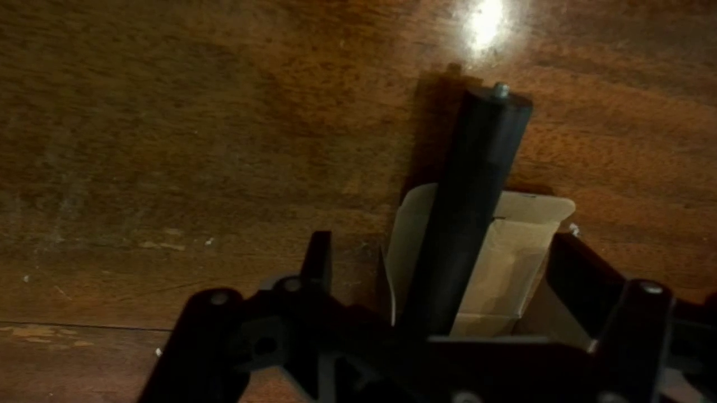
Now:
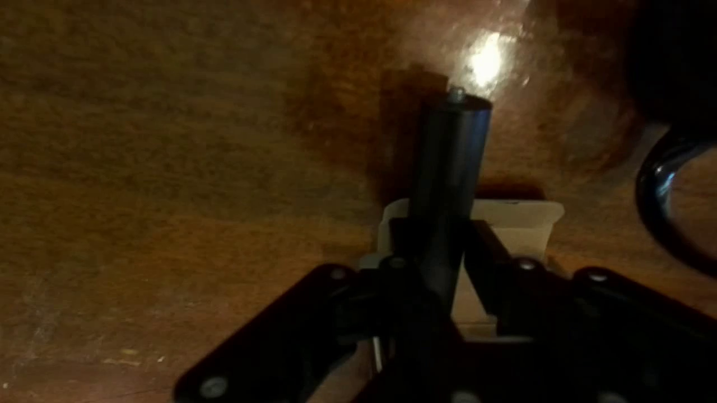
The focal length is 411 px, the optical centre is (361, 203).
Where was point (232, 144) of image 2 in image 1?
out of view
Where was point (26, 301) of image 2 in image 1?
[50, 161]
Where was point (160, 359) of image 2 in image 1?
[209, 242]
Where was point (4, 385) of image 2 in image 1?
[25, 278]
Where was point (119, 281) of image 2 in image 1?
[163, 133]
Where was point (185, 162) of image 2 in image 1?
out of view
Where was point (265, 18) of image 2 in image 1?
out of view
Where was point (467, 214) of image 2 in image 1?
moved
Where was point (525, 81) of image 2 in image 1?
out of view
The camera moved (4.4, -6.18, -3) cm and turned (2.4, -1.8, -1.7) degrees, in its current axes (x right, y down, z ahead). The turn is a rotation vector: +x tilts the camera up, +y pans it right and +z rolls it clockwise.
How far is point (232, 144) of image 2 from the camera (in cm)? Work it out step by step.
Match in image 1: out of view, so can't triangulate
Estimated depth ≈ 17.3 cm
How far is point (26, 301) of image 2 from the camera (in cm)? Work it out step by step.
Match in image 1: (50, 161)
Lens distortion: small
Corrected for the turn = (50, 161) rotated by (-2.4, 1.8, 1.7) degrees = (72, 170)
Parallax in y = 170 − 301 = -131 px
Pixels from centre = 170 − 203 = -33 px
Depth = (focal length × move down − pixels from centre × move ahead) / parallax = (411 × (-6.18) − (-33) × (-3)) / (-131) = (-2539.98 − 99) / (-131) = -2638.98 / (-131) = 20.1 cm
